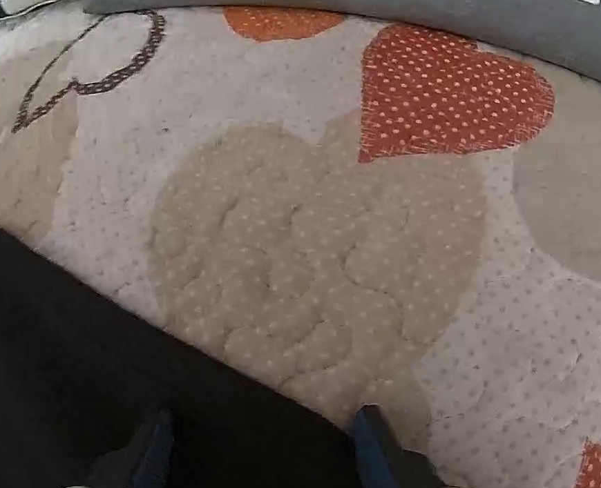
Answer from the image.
**Along the viewing direction, how far away is the spot at (562, 297)? In mm, please. Format: JSON**
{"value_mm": 118}

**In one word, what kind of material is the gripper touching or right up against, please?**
Fabric

**Let me know the depth of the heart-print bed cover located at (321, 257). In mm, please. Format: JSON**
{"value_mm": 135}

**The spot at (479, 241) further away than the spot at (347, 17)? Format: JSON**
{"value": false}

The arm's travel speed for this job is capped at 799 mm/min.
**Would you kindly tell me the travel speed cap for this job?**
The travel speed is capped at 799 mm/min.

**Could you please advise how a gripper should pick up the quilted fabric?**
Pinch a fold of the fabric gently and lift it slowly so it doesn't snag or tear.

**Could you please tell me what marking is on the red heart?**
Small pale dots

**Could you estimate how far the spot located at (4, 353) is from the camera? In mm, please. Format: JSON**
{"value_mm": 129}

